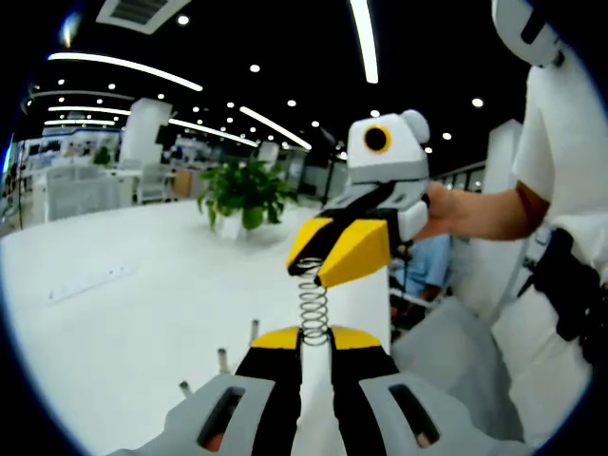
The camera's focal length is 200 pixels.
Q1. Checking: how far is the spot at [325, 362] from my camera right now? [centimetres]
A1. Depth: 28.1 cm.

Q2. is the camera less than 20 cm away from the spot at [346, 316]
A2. No.

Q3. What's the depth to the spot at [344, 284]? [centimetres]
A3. The depth is 57.1 cm.

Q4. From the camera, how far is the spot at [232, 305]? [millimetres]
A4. Looks like 366 mm.

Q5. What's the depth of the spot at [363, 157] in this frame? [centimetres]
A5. About 17.9 cm.

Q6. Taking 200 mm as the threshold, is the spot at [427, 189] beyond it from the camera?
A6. No.

